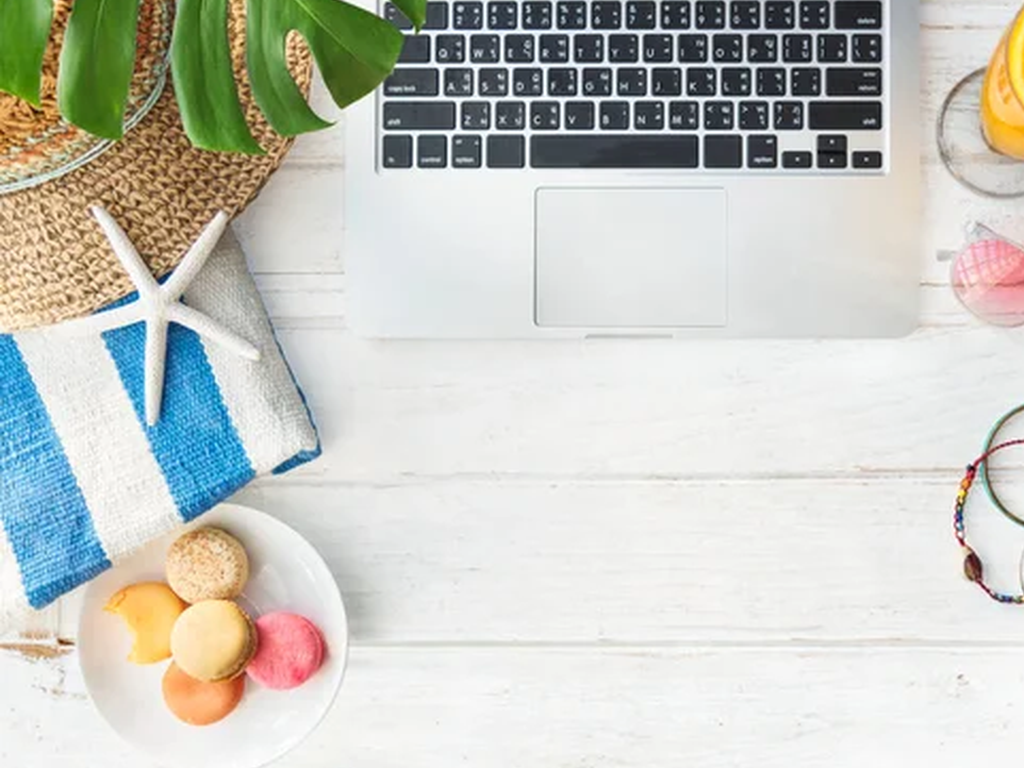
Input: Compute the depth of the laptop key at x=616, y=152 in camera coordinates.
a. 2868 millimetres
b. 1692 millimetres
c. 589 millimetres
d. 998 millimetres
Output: d.
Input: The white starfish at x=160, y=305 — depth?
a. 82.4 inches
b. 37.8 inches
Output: b.
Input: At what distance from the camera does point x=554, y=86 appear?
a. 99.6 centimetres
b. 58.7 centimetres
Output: a.
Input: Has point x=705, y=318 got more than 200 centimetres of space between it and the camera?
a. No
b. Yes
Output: a.
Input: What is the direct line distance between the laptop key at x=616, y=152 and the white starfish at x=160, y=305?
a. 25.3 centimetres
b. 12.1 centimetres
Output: a.
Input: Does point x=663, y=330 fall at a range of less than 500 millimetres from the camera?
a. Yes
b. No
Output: b.
